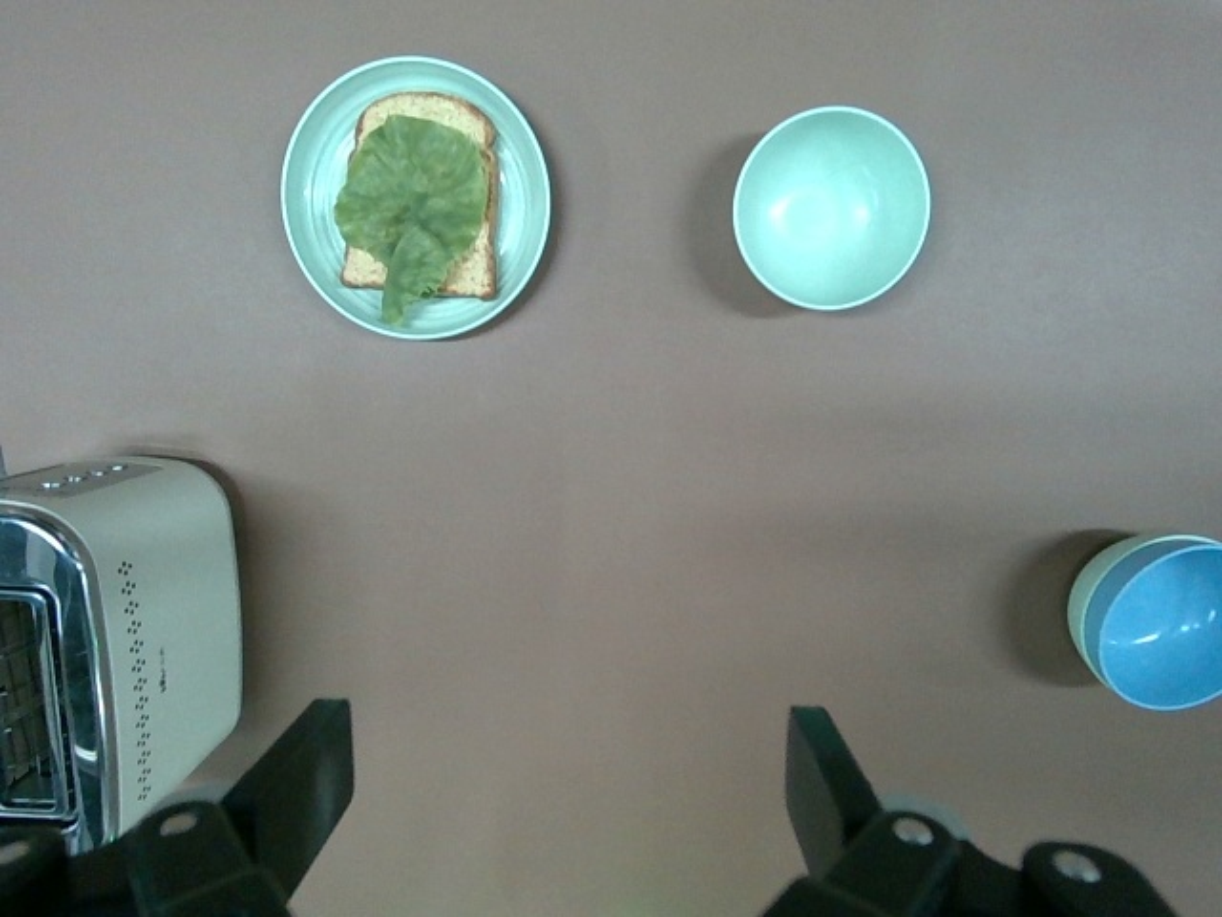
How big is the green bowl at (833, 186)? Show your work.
True size ≈ 13.4 cm
Endpoints: (832, 107), (832, 308)
Apparent size = 308 − 107 = 201 px
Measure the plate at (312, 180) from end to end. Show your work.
True size ≈ 19.8 cm
Endpoints: (416, 58), (416, 339)
Apparent size = 339 − 58 = 281 px
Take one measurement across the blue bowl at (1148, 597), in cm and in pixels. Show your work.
True size ≈ 13.0 cm
Endpoints: (1145, 539), (1145, 707)
Apparent size = 707 − 539 = 168 px
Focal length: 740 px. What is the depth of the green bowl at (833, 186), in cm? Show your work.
Depth = focal length × true size ÷ apparent size = 740 × 13.4 ÷ 201 = 49.3 cm
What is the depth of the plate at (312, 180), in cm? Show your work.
Depth = focal length × true size ÷ apparent size = 740 × 19.8 ÷ 281 = 52.1 cm
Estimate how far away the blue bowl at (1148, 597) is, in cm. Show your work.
Depth = focal length × true size ÷ apparent size = 740 × 13.0 ÷ 168 = 57.3 cm
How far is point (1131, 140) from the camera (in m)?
0.54
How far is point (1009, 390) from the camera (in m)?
0.58
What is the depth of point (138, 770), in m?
0.49
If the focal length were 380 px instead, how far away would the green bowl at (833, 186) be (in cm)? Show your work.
Depth = focal length × true size ÷ apparent size = 380 × 13.4 ÷ 201 = 25.3 cm
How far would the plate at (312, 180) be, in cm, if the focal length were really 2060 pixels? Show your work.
Depth = focal length × true size ÷ apparent size = 2060 × 19.8 ÷ 281 = 145.2 cm
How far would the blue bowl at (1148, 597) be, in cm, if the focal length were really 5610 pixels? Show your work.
Depth = focal length × true size ÷ apparent size = 5610 × 13.0 ÷ 168 = 434.1 cm
